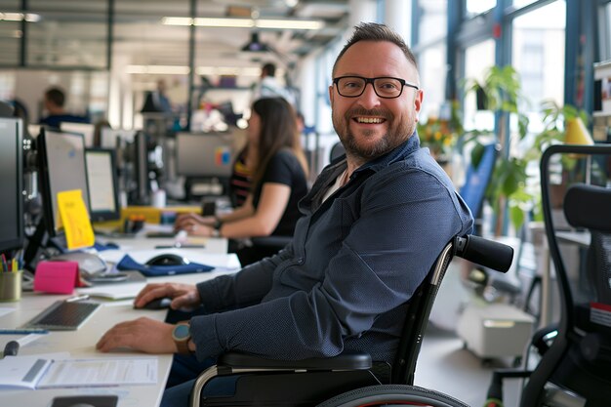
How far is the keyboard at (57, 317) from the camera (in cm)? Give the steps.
Edges: (24, 326), (100, 304)
Real span across the view ≈ 18.1 cm
Span in pixels = √((100 - 24)² + (326 - 304)²) = 79 px
Focal length ≈ 730 px
Distance from the camera = focal length · real span / span in pixels = 730 · 18.1 / 79 = 167.3 cm
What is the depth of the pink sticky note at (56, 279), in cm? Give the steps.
Edges: (34, 277), (78, 277)
Real span across the view ≈ 11.8 cm
Span in pixels = 78 - 34 = 44 px
Distance from the camera = focal length · real span / span in pixels = 730 · 11.8 / 44 = 195.8 cm
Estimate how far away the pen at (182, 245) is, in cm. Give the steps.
Edges: (155, 245), (204, 245)
Real span across the view ≈ 20.4 cm
Span in pixels = 204 - 155 = 49 px
Distance from the camera = focal length · real span / span in pixels = 730 · 20.4 / 49 = 303.9 cm
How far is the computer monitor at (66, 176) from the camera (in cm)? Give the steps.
Edges: (44, 127), (54, 236)
Real span across the view ≈ 35.2 cm
Span in pixels = √((54 - 44)² + (236 - 127)²) = 109 px
Distance from the camera = focal length · real span / span in pixels = 730 · 35.2 / 109 = 235.7 cm
